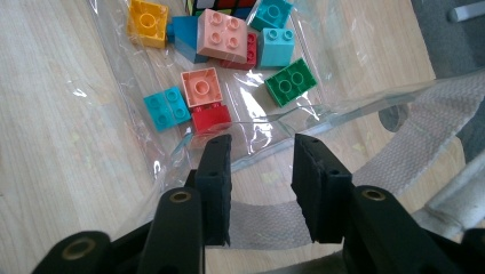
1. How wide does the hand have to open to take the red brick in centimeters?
3.3 centimetres
